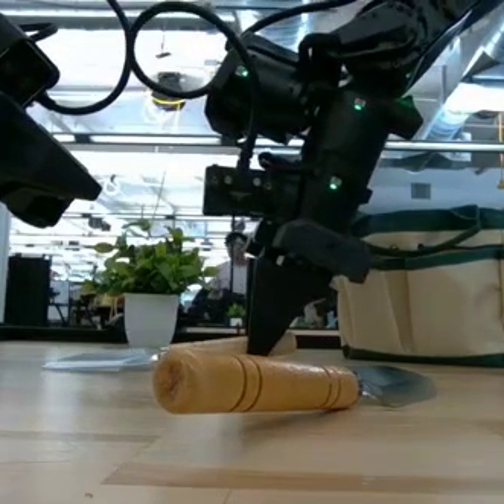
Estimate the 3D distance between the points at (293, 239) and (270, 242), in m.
0.013
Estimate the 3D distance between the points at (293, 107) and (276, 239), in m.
0.125
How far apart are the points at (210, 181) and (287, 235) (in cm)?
8.1
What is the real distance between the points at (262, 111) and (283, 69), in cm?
3.4
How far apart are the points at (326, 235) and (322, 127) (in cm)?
11.2
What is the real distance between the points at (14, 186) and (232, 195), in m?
0.135
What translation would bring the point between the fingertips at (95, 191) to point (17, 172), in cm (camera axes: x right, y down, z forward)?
-4.4, -1.0, -1.1
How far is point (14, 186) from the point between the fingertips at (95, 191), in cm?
4.7
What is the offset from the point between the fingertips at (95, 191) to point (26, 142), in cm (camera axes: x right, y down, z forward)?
-4.0, -2.9, -0.9
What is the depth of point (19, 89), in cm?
35.2
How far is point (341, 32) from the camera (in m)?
0.340
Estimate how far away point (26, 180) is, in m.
0.311
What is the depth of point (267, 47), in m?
0.376
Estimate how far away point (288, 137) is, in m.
0.395
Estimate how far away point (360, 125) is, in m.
0.350
